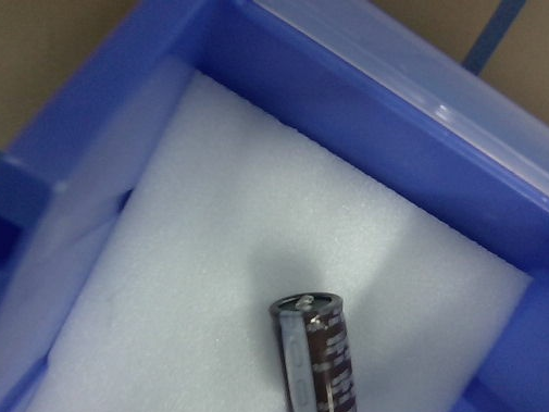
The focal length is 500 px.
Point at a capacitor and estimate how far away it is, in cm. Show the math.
Position in the image: (309, 320)
Edges: (282, 368), (349, 358)
Span in pixels = √((349 − 282)² + (368 − 358)²) = 68 px
Actual span ≈ 3.0 cm
Depth = focal length × actual span ÷ span in pixels = 500 × 3.0 ÷ 68 = 22.1 cm
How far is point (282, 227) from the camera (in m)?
0.23
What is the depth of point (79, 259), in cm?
17.2
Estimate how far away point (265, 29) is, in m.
0.16
